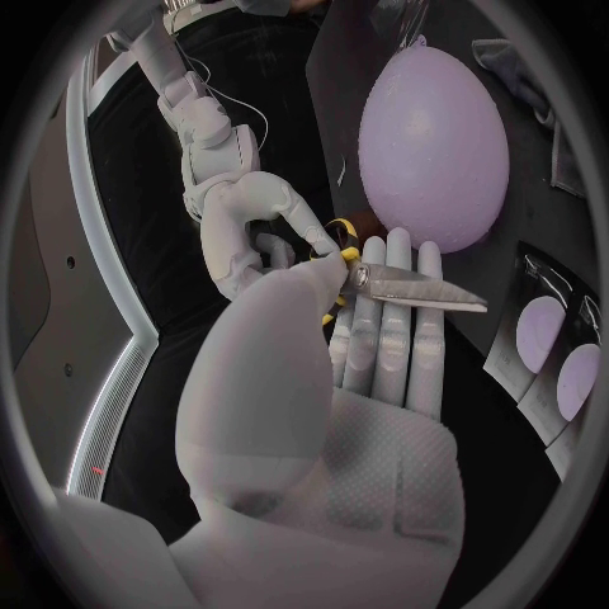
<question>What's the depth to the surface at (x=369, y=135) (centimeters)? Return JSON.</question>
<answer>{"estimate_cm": 12.3}</answer>
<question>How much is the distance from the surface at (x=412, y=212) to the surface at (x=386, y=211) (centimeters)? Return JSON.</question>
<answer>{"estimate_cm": 3.2}</answer>
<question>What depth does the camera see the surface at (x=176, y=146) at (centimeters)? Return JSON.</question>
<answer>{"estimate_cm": 80.5}</answer>
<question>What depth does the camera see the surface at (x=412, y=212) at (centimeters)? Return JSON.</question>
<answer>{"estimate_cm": 12.3}</answer>
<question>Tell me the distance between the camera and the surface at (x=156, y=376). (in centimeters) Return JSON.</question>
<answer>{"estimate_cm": 94.7}</answer>
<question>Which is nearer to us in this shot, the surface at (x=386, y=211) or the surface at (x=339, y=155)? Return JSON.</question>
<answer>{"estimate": "surface at (x=386, y=211)"}</answer>
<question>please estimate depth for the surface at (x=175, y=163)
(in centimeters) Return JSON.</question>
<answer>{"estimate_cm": 84.7}</answer>
